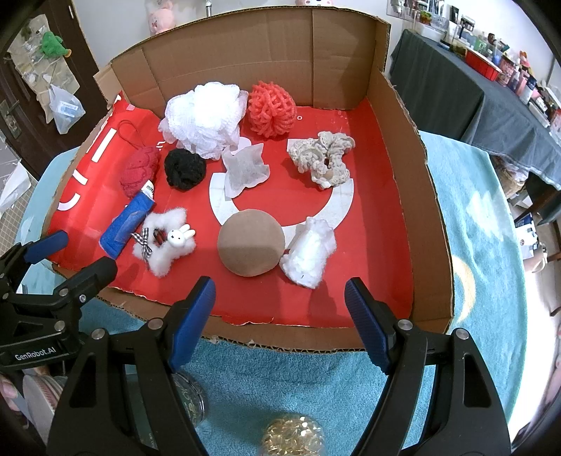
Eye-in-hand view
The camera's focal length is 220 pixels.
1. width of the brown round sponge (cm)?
Approx. 5.3 cm.
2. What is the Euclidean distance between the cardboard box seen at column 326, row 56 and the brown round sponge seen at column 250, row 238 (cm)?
Approx. 21.2 cm.
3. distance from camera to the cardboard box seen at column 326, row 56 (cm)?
Approx. 18.4 cm.
